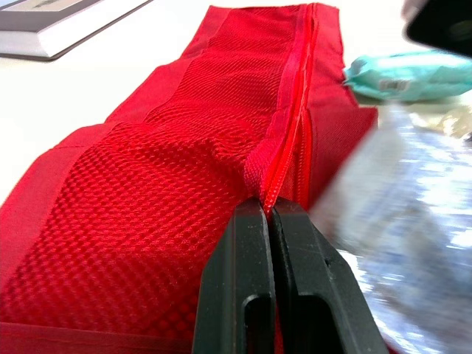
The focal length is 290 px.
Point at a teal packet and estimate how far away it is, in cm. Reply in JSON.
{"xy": [430, 74], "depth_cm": 20.0}
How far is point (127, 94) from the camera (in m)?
0.261
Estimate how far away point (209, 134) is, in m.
0.140
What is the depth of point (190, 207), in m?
0.114
